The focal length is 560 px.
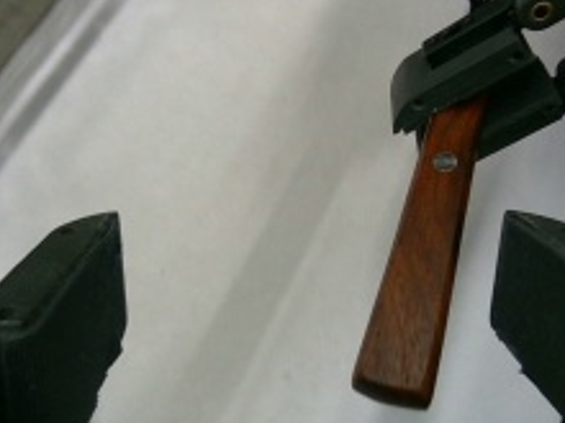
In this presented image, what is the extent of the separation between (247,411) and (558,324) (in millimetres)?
122

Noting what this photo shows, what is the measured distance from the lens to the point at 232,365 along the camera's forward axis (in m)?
0.188

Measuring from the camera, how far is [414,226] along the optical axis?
13.3cm

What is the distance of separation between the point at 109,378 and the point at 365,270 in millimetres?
96

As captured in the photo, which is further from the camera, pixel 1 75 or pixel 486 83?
pixel 1 75

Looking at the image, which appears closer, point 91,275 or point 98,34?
point 91,275

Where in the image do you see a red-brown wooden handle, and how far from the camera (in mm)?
(417,273), 126 mm

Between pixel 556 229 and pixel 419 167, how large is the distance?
55 mm

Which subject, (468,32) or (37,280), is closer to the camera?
(37,280)

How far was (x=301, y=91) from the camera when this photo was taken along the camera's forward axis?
0.230 metres

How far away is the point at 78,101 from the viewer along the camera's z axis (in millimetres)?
222

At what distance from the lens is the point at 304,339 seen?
0.193 m

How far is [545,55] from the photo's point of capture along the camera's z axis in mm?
245

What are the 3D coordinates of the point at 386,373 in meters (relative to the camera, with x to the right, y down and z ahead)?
(0.021, 0.033, 0.113)

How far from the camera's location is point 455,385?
0.191 meters

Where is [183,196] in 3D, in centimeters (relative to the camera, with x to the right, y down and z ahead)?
(-3.7, -0.6, 21.0)

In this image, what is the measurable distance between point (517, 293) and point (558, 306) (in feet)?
0.036

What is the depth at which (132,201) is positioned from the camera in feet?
0.682
